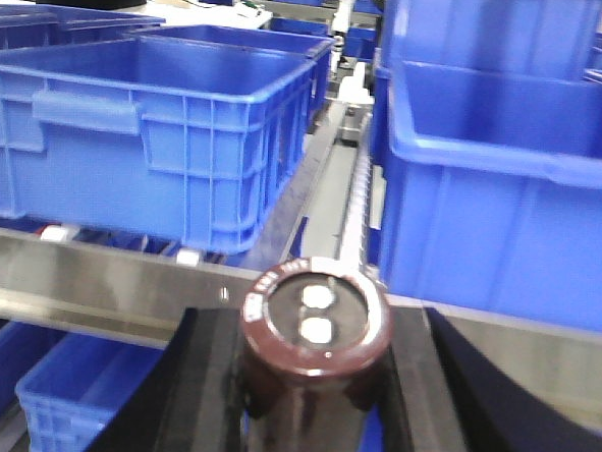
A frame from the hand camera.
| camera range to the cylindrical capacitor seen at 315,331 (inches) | 4.0 |
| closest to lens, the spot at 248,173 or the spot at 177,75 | spot at 248,173 |
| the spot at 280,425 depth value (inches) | 4.1 |
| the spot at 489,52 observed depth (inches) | 31.3 |
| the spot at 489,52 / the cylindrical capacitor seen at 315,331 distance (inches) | 31.7 |
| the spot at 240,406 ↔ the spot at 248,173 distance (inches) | 16.2 |
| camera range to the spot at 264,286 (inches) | 4.3 |
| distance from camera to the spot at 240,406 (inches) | 3.9 |
